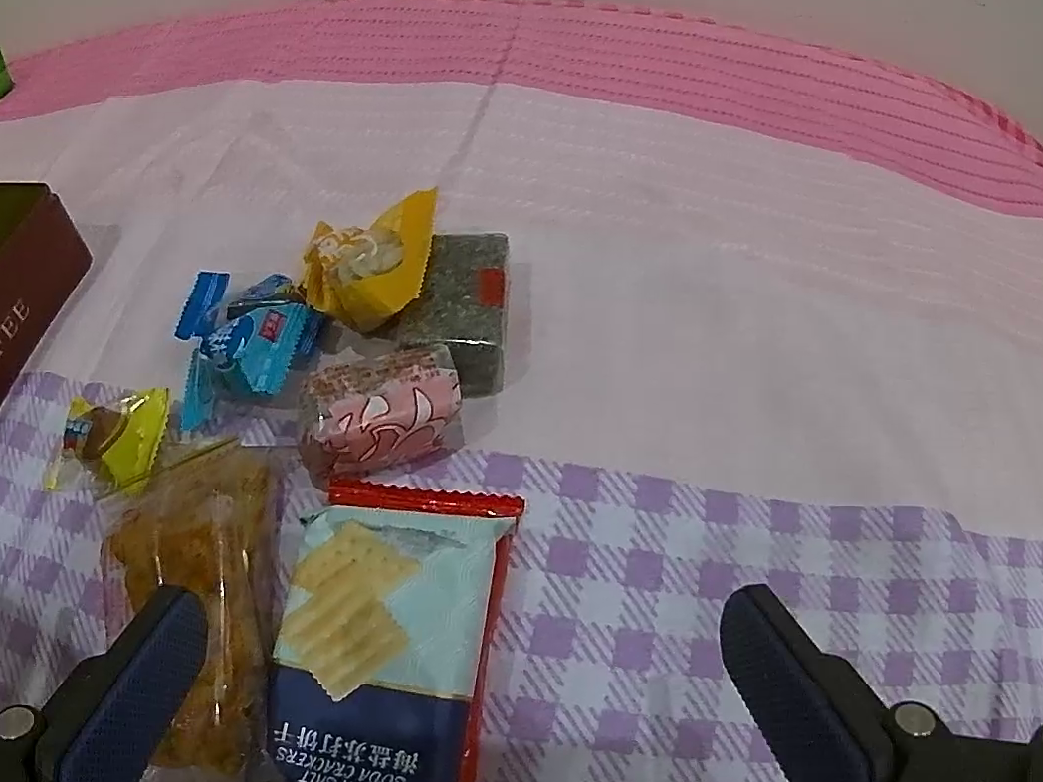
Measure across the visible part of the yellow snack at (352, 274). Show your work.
Real span: about 4.7 cm
Endpoints: (304, 290), (429, 250)
Span in pixels = sqrt((429 - 304)^2 + (290 - 250)^2) = 131 px
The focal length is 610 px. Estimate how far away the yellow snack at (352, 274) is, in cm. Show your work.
Depth = focal length * real span / span in pixels = 610 * 4.7 / 131 = 21.9 cm
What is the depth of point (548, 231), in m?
0.263
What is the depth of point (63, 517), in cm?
19.4
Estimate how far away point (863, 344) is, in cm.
22.7
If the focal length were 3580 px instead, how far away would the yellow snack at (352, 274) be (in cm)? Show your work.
Depth = focal length * real span / span in pixels = 3580 * 4.7 / 131 = 128.4 cm
